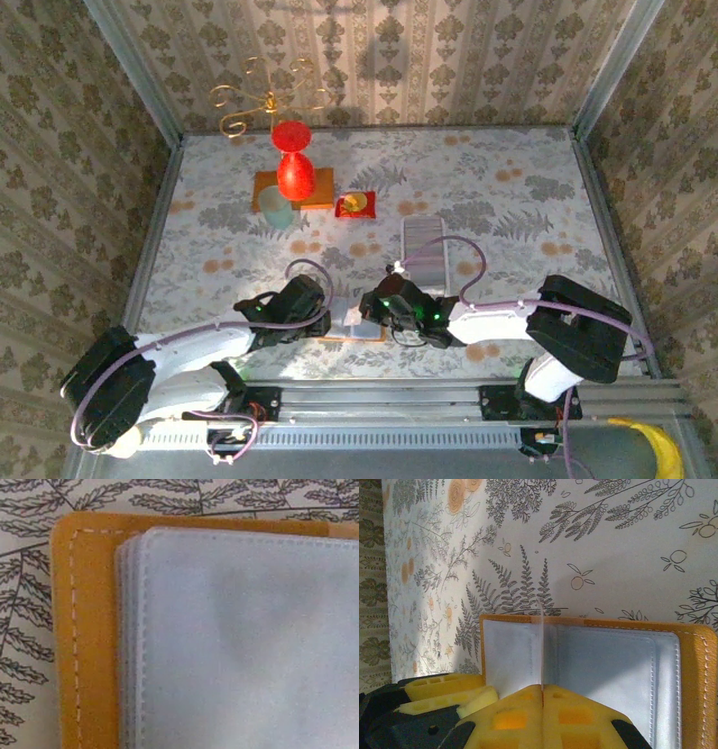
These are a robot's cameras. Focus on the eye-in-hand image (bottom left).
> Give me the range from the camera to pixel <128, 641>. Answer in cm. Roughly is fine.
Estimated at 9 cm.
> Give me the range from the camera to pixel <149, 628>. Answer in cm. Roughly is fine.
Estimated at 9 cm.
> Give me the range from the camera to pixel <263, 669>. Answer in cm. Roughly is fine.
Estimated at 9 cm.
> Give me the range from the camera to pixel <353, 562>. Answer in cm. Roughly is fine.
Estimated at 10 cm.
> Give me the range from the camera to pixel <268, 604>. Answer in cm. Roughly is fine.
Estimated at 9 cm.
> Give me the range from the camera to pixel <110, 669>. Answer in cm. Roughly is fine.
Estimated at 9 cm.
